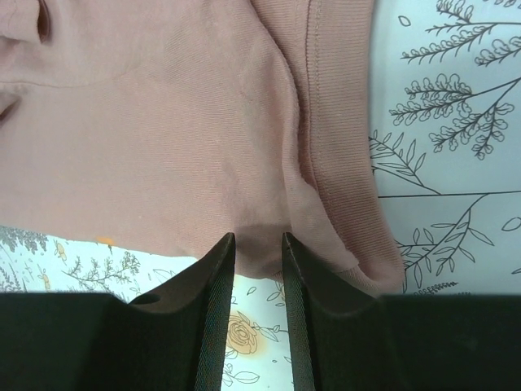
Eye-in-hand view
**Question:** In this wrist-cam shot, is the floral cloth at [445, 140] right of the fingers? Write 1 for yes and 0 for no.
**Answer:** 1

